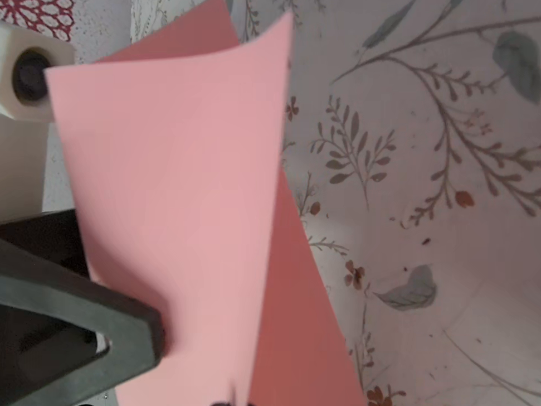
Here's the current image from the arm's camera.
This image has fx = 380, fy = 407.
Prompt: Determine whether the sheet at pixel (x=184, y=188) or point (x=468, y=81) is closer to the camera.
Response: The closer one is the sheet at pixel (x=184, y=188).

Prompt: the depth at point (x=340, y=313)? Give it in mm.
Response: Roughly 178 mm.

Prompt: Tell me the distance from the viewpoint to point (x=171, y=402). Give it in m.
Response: About 0.115 m.

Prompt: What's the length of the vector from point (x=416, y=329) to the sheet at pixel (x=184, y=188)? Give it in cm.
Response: Around 10.1 cm, point to point.

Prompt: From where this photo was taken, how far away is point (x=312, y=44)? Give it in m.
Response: About 0.198 m from the camera.

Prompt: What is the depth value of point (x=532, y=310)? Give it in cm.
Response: It's about 11.4 cm away.

